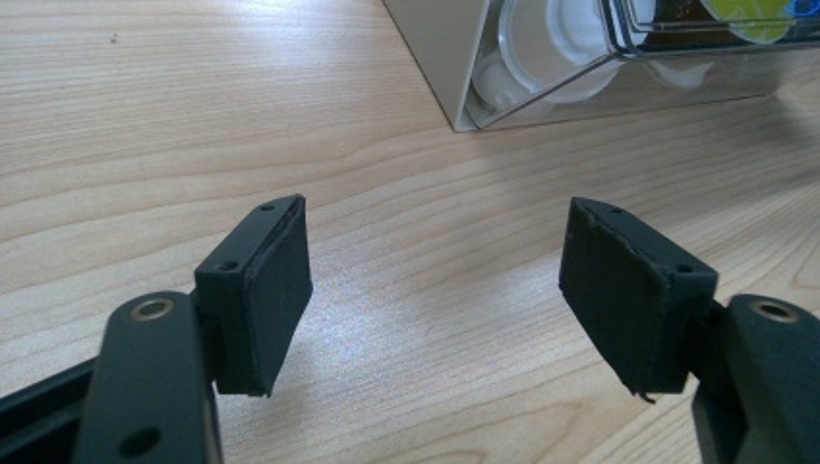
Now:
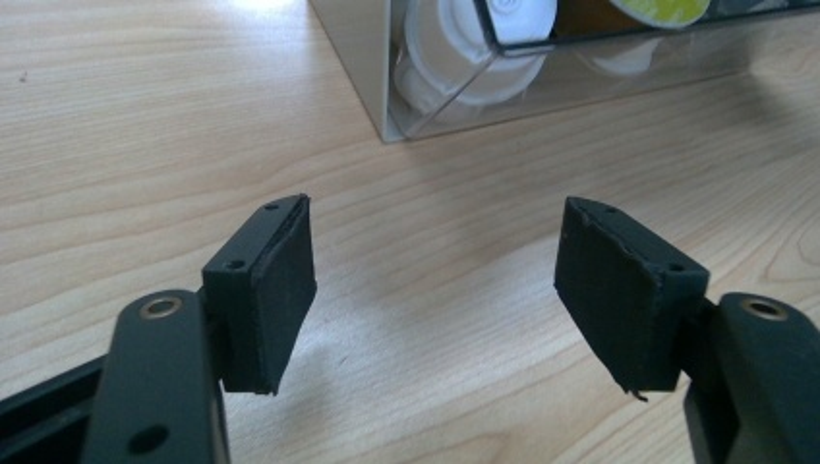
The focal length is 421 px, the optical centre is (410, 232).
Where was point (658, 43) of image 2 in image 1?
[715, 61]
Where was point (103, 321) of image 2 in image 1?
hidden
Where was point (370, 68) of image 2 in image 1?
[450, 59]
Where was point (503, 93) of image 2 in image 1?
[581, 94]
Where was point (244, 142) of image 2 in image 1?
[326, 119]
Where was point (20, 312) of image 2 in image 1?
[130, 262]
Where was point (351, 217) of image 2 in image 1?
[429, 198]
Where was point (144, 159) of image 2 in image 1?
[233, 127]
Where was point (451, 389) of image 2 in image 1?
[528, 362]
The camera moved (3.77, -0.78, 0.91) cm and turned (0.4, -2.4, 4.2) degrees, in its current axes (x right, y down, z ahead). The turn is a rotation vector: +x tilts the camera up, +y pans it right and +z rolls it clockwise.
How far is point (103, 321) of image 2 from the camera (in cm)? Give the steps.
Same point in image 1: hidden, so can't triangulate
Depth ≈ 13.3 cm
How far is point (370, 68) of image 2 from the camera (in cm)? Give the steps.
Same point in image 1: (450, 59)
Lens distortion: small
Without the rotation = (450, 59) rotated by (-0.4, 2.4, -4.2) degrees = (455, 59)
Parallax in x = 455 - 370 = 85 px
Pixels from centre = 455 - 410 = 45 px
Depth = (focal length · move right - pixels from centre · move ahead) / parallax = (421 · 3.77 - 45 · 0.91) / 85 = (1587.17 - 40.95) / 85 = 1546.22 / 85 = 18.2 cm
